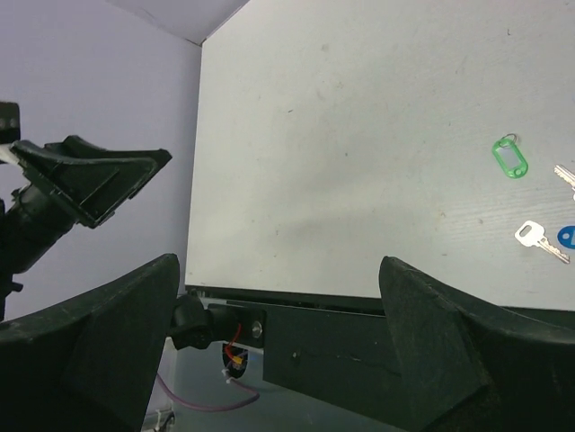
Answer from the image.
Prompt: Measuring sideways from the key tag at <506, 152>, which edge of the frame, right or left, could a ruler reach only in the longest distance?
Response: Left

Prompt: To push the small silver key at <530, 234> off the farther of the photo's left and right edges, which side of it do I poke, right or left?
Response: Right

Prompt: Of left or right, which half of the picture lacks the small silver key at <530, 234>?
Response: Left

